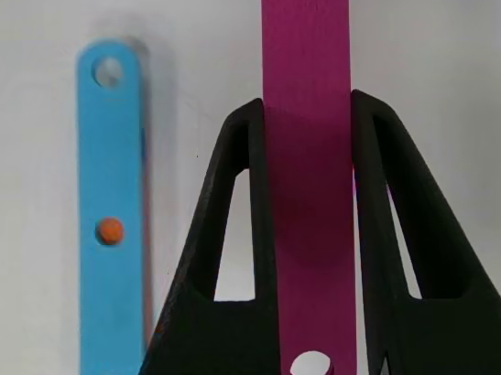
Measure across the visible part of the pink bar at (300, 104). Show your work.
True span ≈ 2.0 cm
Edges: (262, 106), (350, 103)
Apparent span = √((350 − 262)² + (106 − 103)²) = 88 px
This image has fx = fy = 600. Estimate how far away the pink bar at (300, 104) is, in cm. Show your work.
Distance = focal length × true span ÷ apparent span = 600 × 2.0 ÷ 88 = 13.6 cm
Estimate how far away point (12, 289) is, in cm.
19.9
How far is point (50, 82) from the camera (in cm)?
20.0
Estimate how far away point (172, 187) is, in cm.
19.7
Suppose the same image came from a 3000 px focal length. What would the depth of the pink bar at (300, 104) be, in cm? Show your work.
Distance = focal length × true span ÷ apparent span = 3000 × 2.0 ÷ 88 = 68.2 cm
